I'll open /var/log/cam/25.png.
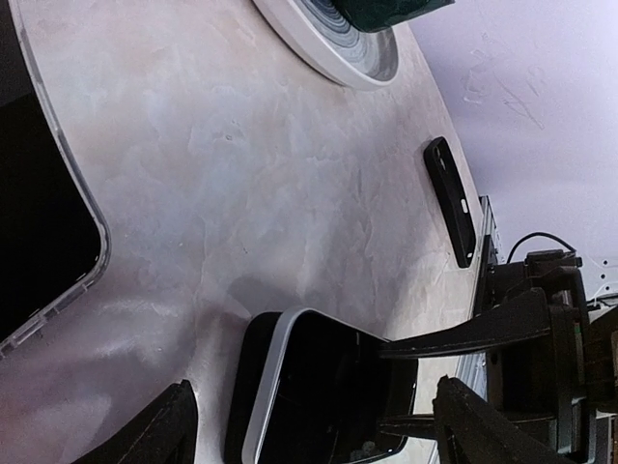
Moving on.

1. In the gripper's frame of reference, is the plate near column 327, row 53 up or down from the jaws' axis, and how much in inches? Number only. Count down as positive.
-4
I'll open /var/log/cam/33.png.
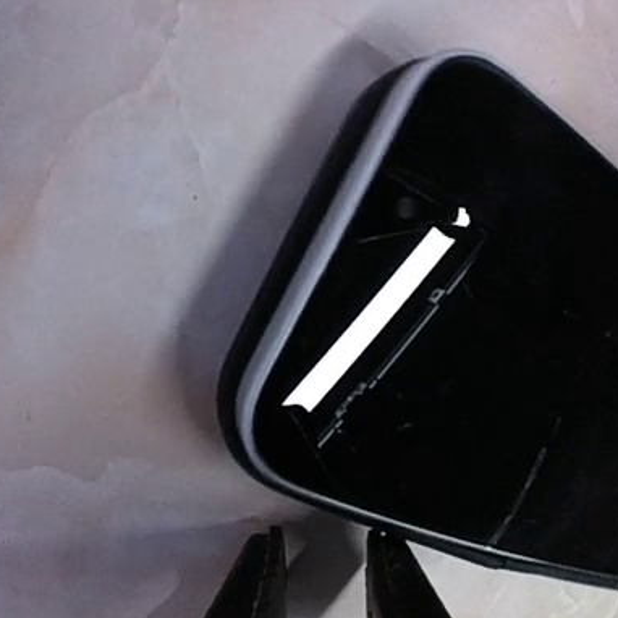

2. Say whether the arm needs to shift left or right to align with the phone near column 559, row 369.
right
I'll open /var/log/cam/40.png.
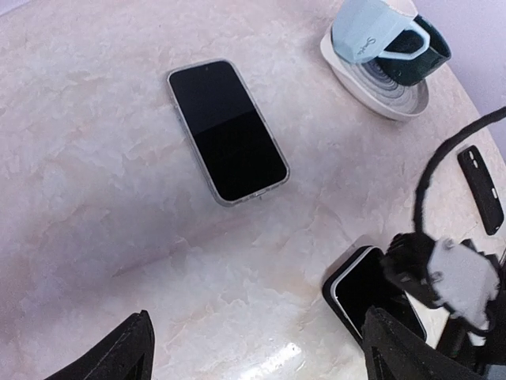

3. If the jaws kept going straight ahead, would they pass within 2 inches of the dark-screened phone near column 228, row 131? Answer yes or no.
yes
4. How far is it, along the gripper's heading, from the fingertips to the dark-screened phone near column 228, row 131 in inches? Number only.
8
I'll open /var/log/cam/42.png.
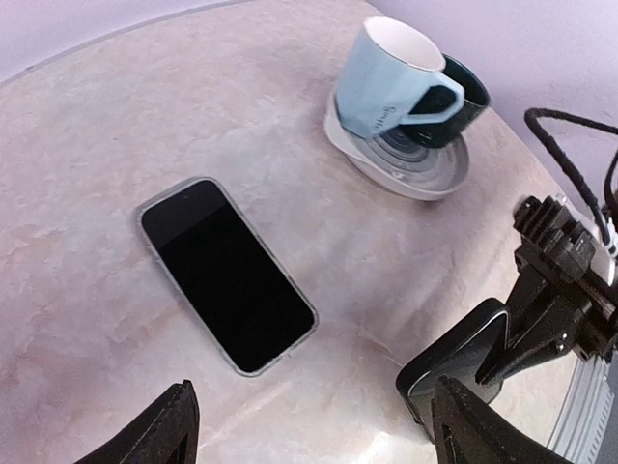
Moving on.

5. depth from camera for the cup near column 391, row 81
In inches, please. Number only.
10
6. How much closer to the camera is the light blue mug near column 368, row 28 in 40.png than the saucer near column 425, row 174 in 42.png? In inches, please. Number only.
4
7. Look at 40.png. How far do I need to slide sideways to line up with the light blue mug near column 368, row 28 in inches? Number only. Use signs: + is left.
-5
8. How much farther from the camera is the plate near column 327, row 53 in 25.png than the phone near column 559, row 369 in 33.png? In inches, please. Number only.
3
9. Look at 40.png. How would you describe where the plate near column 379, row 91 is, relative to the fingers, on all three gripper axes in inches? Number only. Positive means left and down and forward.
(-7, -2, +12)
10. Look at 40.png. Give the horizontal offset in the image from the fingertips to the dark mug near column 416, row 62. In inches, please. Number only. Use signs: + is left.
-8
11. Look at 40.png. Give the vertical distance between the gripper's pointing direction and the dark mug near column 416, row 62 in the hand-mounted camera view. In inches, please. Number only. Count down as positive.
-4
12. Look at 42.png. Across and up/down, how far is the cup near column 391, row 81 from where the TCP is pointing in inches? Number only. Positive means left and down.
(-3, -3)
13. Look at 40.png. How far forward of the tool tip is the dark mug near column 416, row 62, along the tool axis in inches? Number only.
11
